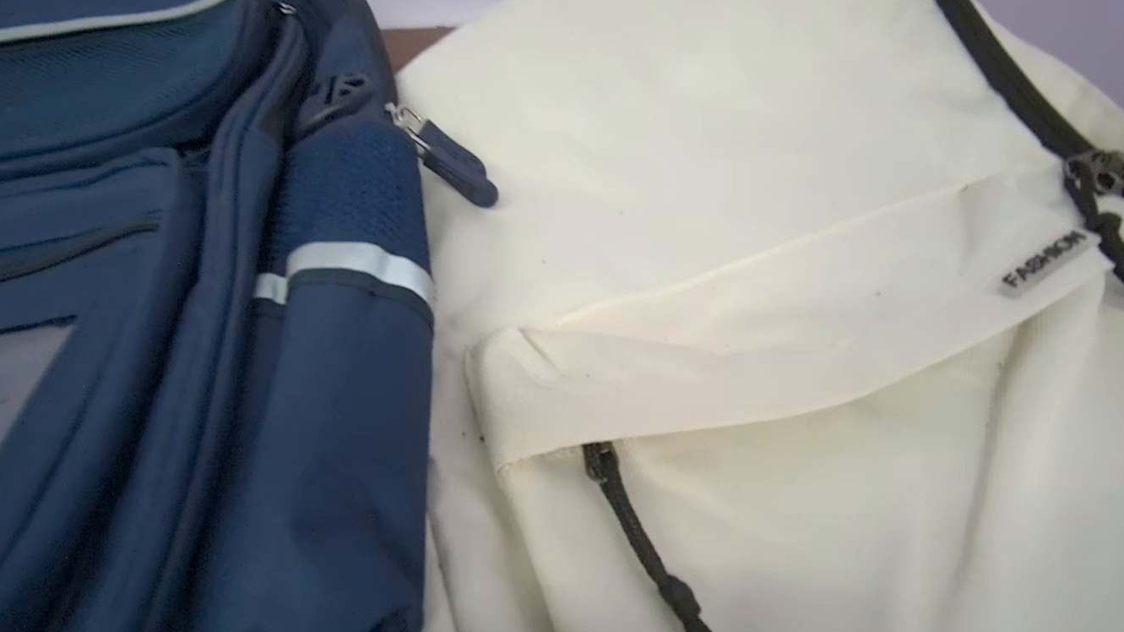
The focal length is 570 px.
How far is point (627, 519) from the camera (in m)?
0.177
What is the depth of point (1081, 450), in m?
0.179
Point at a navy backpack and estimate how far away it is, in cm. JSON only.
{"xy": [27, 301], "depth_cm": 17.6}
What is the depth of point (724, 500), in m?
0.184
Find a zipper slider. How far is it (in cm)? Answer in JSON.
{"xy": [449, 160], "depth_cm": 23.6}
